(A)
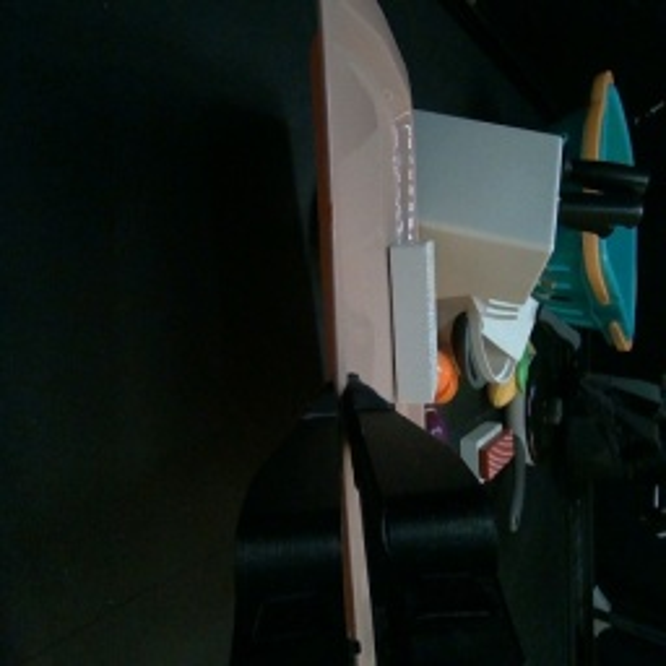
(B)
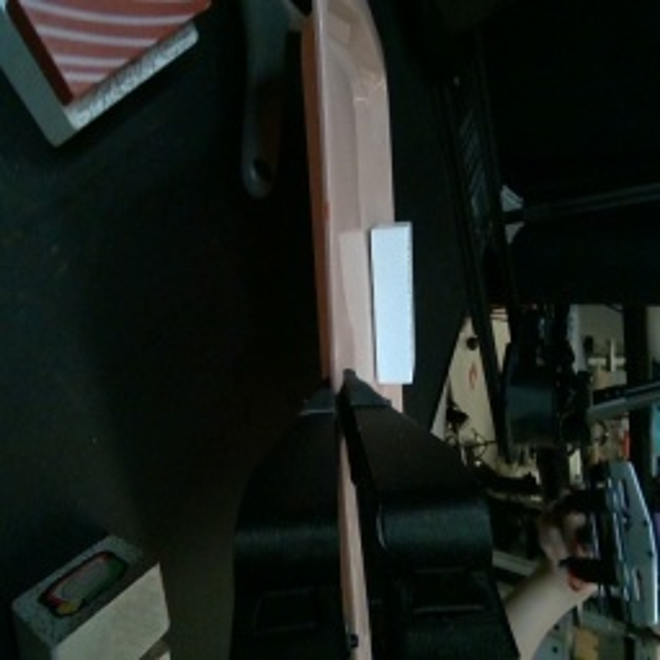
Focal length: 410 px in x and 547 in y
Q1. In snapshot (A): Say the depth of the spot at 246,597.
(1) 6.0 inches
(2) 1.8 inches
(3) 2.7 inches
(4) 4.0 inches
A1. 3

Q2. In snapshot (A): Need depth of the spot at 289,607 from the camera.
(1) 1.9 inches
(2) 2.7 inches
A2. 2

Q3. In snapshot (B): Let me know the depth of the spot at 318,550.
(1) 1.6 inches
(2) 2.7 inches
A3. 2

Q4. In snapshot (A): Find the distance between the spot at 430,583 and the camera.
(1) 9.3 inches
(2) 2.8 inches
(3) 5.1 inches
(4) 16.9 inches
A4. 2

